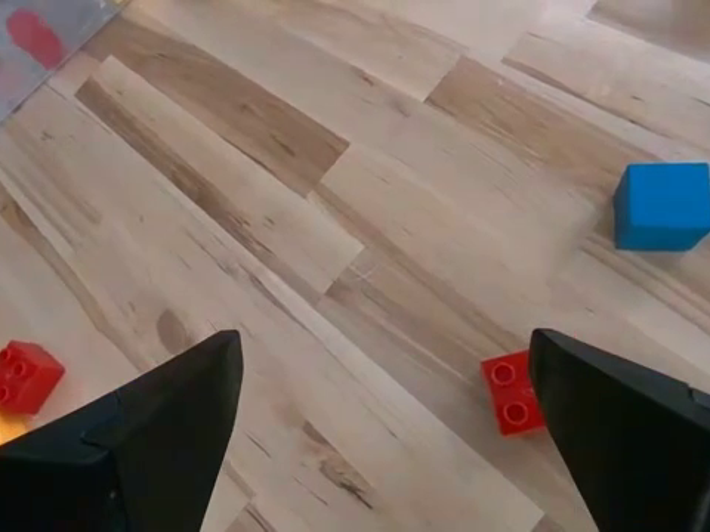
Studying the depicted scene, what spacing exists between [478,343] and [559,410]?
137 millimetres

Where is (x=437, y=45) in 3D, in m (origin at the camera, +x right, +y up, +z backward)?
(0.050, 0.134, -0.291)

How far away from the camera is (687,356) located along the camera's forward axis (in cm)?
20.5

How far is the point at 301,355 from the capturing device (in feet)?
0.828

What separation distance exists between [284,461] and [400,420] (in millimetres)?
62

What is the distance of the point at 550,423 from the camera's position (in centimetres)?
9.8

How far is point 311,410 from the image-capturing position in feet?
0.793

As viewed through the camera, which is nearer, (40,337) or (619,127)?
(619,127)

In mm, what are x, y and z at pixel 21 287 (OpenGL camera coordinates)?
(-230, -15, -324)

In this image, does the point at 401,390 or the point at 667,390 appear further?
the point at 401,390

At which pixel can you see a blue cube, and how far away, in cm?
[664, 206], 19.8 cm

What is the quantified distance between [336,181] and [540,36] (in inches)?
5.60

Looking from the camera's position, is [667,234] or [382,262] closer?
[667,234]

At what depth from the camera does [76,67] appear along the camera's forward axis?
383 mm

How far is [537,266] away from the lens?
234 millimetres

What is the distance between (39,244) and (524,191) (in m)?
0.322

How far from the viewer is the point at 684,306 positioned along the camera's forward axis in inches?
8.31

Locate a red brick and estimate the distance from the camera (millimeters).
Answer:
(509, 392), 201 millimeters

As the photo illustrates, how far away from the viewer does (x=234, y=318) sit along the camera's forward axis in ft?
0.887
